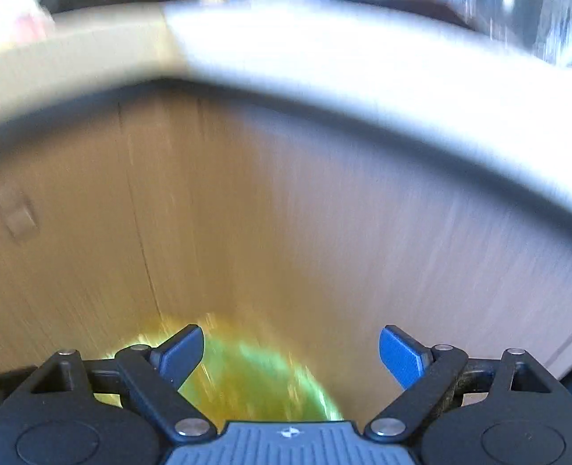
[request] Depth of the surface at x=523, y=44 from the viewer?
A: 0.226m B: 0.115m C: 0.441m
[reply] A
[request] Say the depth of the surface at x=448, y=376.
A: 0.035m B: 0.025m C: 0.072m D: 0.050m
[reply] C
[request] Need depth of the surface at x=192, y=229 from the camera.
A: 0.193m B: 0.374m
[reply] B
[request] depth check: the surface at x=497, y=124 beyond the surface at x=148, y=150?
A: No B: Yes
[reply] A
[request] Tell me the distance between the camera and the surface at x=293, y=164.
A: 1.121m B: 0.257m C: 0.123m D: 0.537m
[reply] B
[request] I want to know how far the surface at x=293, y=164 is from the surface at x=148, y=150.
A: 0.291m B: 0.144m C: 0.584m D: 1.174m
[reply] B
